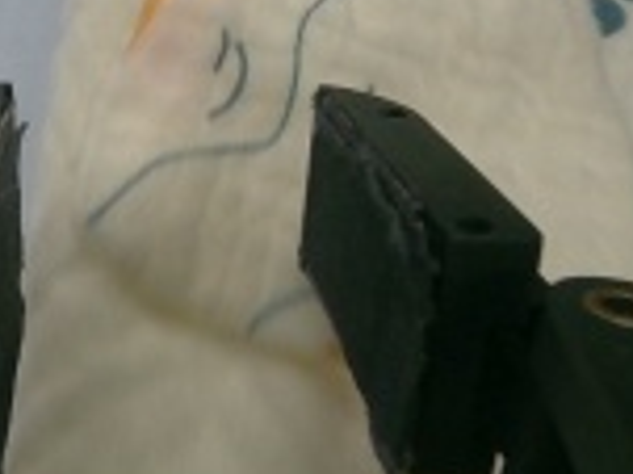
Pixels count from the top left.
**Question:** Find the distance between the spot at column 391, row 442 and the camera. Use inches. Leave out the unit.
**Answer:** 3.6

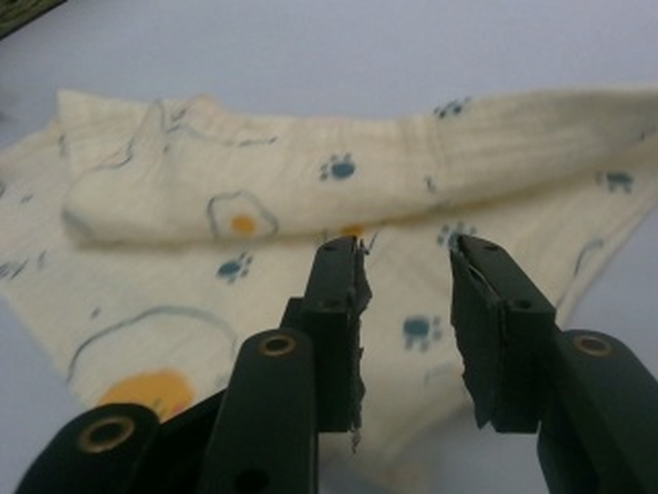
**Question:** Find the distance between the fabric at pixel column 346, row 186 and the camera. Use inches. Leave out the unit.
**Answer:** 7.8

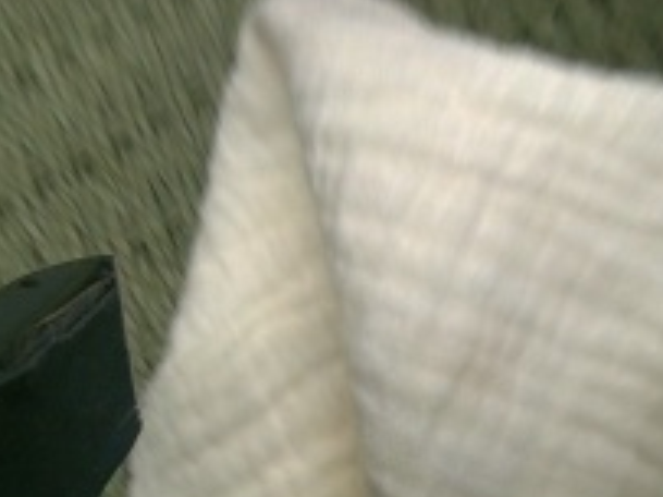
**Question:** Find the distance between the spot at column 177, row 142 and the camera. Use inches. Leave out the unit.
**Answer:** 6.9

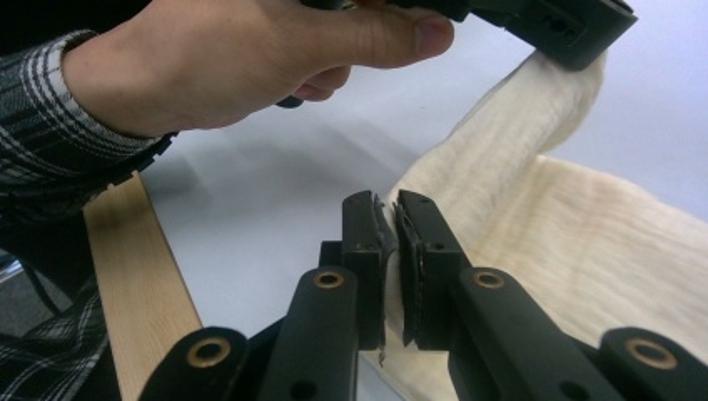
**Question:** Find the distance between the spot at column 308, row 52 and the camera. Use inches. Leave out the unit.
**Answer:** 5.3

